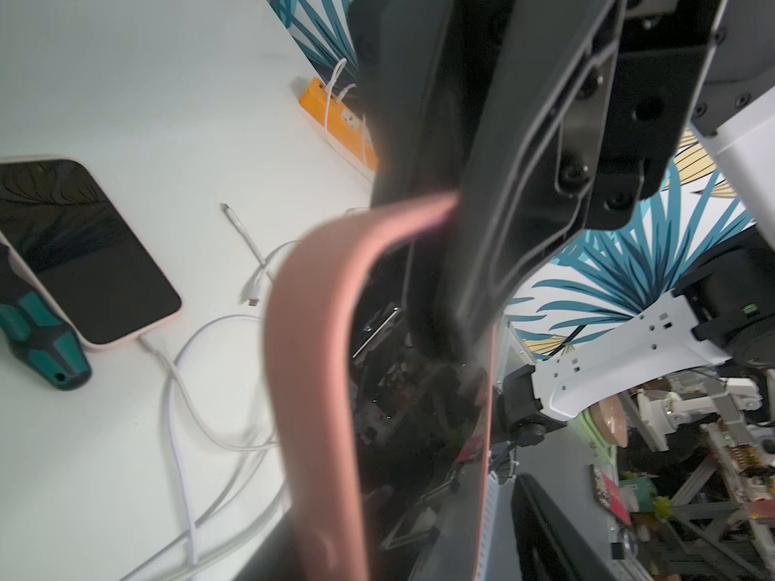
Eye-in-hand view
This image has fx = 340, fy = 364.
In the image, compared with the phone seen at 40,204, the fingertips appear lower.
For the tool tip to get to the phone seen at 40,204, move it 29.2 cm left, 3.2 cm up and 19.8 cm forward.
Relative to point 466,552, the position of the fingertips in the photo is higher.
